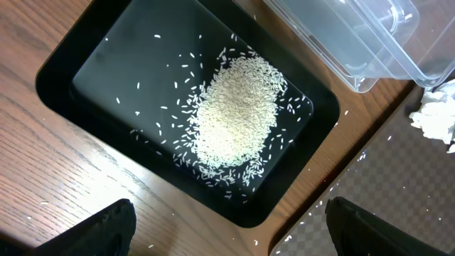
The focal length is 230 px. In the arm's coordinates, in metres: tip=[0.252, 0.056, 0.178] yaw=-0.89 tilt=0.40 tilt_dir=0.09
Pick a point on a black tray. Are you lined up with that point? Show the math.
Black tray: pixel (109, 56)
Where the gripper would land: (192, 137)
Error right in the picture: about -0.087 m
Error up in the picture: about 0.091 m
Picture right, in the arm's axes = (cos(yaw), sin(yaw)) = (cos(-0.89), sin(-0.89)) = (0.629, -0.777)
Picture up, in the arm's axes = (-sin(yaw), cos(yaw)) = (0.777, 0.629)
Move = error right * picture right + error up * picture up = -0.087 * (0.629, -0.777) + 0.091 * (0.777, 0.629) = (0.016, 0.125) m
New position = tip + move = (0.252, 0.056) + (0.016, 0.125) = (0.268, 0.181) m
Length of the move = sqrt(0.016^2 + 0.125^2) = 0.126 m
Lined up (within 0.02 m)? 0.126 >= 0.02, so no
